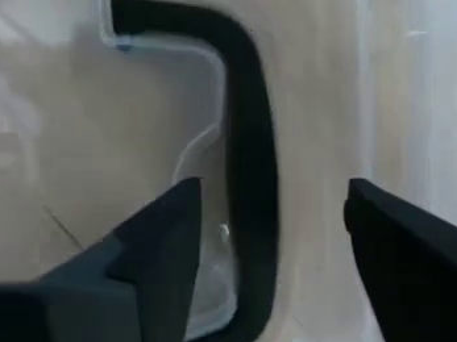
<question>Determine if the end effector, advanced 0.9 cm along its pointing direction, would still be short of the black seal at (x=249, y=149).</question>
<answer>Yes</answer>
